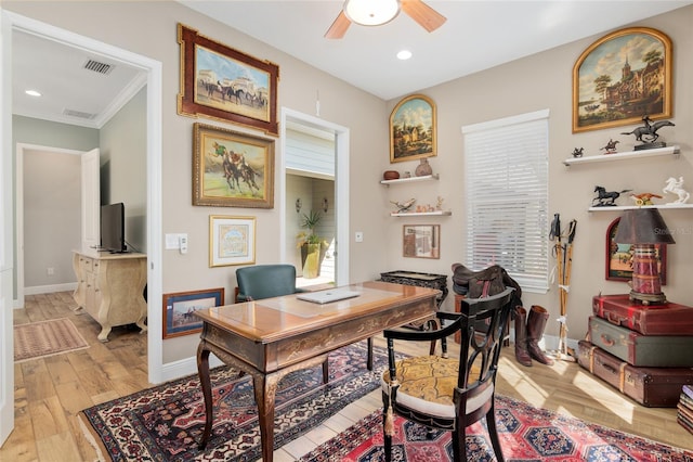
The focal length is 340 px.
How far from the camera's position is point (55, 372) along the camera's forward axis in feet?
9.78

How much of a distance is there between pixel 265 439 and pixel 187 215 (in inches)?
81.3

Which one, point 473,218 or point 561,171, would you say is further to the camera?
point 473,218

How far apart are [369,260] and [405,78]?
2.40 meters

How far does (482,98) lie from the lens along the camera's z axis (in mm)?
4039

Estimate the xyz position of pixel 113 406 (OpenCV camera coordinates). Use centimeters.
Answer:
(-165, 123, 239)

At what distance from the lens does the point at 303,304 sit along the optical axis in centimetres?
212

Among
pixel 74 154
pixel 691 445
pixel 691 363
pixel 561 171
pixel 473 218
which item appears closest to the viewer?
pixel 691 445

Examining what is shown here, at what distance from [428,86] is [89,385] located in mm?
4785

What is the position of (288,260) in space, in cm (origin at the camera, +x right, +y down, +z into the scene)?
(-120, 62, 701)

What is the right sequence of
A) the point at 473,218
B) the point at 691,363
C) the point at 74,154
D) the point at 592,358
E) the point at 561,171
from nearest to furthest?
the point at 691,363 < the point at 592,358 < the point at 561,171 < the point at 473,218 < the point at 74,154

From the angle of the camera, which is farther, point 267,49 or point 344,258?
point 344,258

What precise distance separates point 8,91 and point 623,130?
4.79 m

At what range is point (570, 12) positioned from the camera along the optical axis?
2945mm

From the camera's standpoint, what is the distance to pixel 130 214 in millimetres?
4758

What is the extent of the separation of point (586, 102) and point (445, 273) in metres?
2.35

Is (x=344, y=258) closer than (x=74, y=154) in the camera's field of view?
Yes

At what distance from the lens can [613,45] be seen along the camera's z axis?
320 centimetres

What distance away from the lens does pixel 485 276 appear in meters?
3.55

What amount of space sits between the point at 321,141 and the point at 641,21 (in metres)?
4.33

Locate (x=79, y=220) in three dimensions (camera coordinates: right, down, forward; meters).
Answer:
(-5.23, -0.20, 6.63)

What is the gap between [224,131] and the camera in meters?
3.14

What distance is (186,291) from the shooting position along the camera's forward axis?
294 cm
